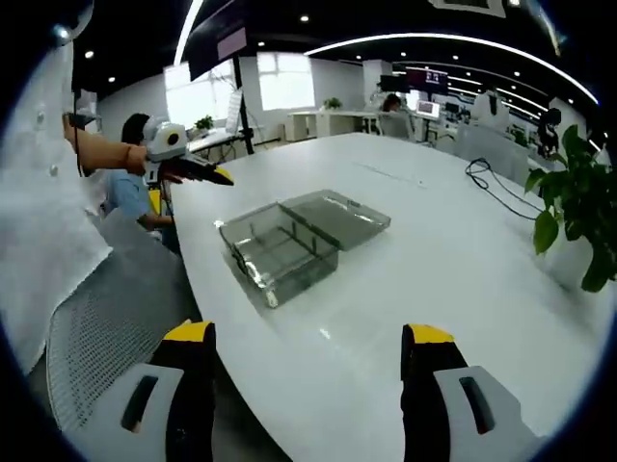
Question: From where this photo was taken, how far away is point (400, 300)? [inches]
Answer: 9.0in

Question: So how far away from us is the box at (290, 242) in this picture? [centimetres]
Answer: 33.7cm

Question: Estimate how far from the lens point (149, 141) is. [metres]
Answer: 0.253m

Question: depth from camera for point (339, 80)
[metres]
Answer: 4.931m

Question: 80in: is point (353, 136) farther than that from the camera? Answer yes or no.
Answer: No

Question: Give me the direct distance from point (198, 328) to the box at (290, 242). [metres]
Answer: 0.251m

